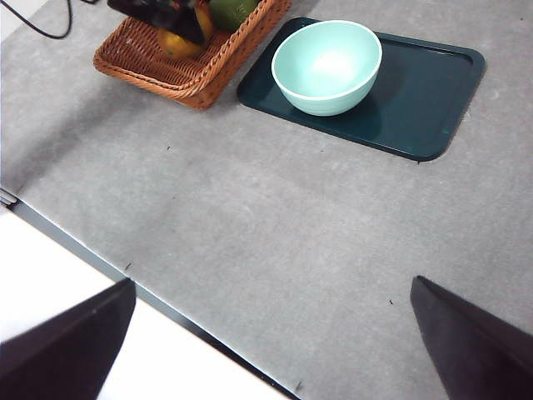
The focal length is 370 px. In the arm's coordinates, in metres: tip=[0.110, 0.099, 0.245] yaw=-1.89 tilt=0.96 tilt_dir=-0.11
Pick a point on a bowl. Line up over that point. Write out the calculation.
Bowl: at (326, 67)
Where the gripper would land: (348, 378)
Gap right in the picture ≈ 0.011 m, after correcting for the viewing angle (in raw pixels, the point is left of the landing spot)
Gap up in the picture ≈ 0.347 m
Picture right, in the arm's axes = (cos(yaw), sin(yaw)) = (cos(-1.89), sin(-1.89)) = (-0.314, -0.949)
Picture up, in the arm's axes = (-sin(yaw), cos(yaw)) = (0.949, -0.314)
Move = gap right * picture right + gap up * picture up = 0.011 * (-0.314, -0.949) + 0.347 * (0.949, -0.314) = (0.326, -0.119) m
Goal = tip + move = (0.110, 0.099) + (0.326, -0.119) = (0.436, -0.020) m
Distance to move = sqrt(0.326^2 + (-0.119)^2) = 0.347 m
Lined up to begin with (within 0.02 m)? 0.347 >= 0.02, so no
